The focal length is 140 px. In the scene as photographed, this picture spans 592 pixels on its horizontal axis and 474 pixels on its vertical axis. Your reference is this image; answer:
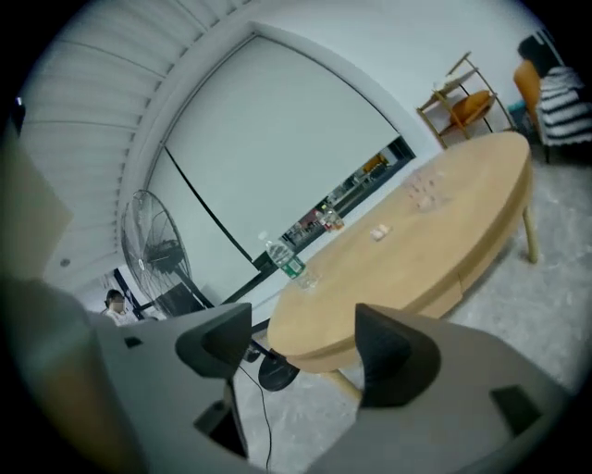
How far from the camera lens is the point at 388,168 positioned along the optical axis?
1.088m

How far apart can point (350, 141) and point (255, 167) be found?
0.808 m

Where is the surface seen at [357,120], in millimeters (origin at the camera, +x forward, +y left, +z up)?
(877, -463, 922)

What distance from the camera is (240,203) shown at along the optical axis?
1222 millimetres

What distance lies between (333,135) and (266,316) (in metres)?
1.763

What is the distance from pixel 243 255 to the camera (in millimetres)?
1366

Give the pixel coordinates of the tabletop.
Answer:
(453, 231)

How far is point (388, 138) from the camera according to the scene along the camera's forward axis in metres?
0.873

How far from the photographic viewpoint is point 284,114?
949mm

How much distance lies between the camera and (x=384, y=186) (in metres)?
1.006

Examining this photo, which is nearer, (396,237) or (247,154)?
(396,237)

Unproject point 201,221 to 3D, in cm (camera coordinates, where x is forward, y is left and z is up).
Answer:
(135.4, 108.1, 16.5)

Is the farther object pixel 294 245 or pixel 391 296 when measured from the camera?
pixel 294 245

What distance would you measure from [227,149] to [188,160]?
0.558 meters

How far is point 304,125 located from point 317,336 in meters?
1.308

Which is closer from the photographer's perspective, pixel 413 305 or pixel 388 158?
pixel 413 305

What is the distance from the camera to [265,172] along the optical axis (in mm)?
1111

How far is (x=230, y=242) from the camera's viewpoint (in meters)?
1.346
